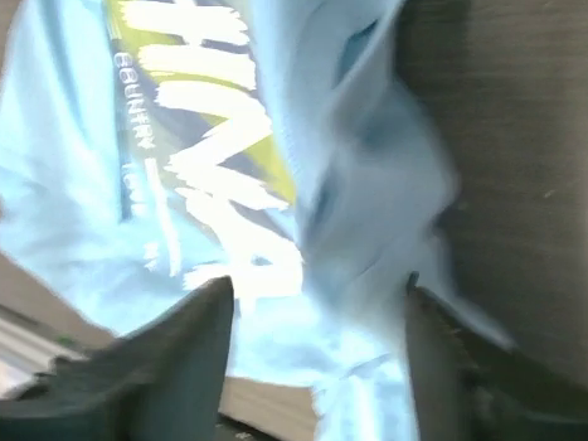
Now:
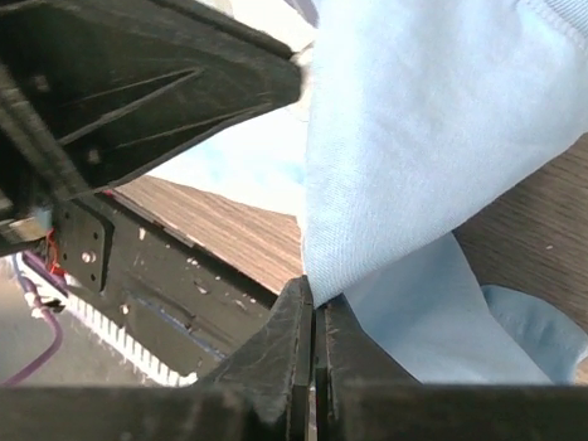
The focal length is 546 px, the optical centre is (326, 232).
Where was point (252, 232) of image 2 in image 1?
[281, 407]
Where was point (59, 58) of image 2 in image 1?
hidden
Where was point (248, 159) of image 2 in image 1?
[261, 354]
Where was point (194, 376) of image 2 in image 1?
out of view
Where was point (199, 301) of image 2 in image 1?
out of view
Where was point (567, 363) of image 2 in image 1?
out of view
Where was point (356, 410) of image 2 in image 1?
on the gripper
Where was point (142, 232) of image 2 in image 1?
hidden
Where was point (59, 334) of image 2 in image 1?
out of view
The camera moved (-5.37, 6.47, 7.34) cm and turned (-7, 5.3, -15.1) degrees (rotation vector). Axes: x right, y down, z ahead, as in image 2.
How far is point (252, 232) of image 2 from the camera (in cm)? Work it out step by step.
Match in image 1: (281, 407)
Lens distortion: small
Without the rotation = (281, 407) rotated by (7, -5.3, 15.1) degrees = (197, 315)
Disparity in y = 315 - 232 = 83 px
Pixels from centre = 315 - 232 = 83 px
Depth = (focal length * move down - pixels from centre * move ahead) / disparity = (546 * 6.47 - 83 * 7.34) / 83 = (3532.62 - 609.22) / 83 = 2923.4 / 83 = 35.2 cm
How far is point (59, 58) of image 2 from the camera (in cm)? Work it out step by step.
Match in image 1: hidden, so can't triangulate
Depth by eye ≈ 15.2 cm
